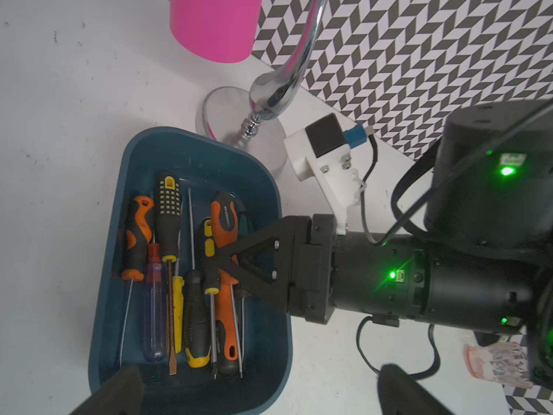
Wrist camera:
**Question:** how far forward must the claw go to be level with the orange-and-black screwdriver at x=223, y=220
Use a full sentence.
**Answer:** The axial distance from the jaws to the orange-and-black screwdriver at x=223, y=220 is 18.8 cm.

**Question:** left or right for the orange-and-black screwdriver at x=223, y=220
Use a full sentence.
**Answer:** With respect to the fingers, the orange-and-black screwdriver at x=223, y=220 is located on the left.

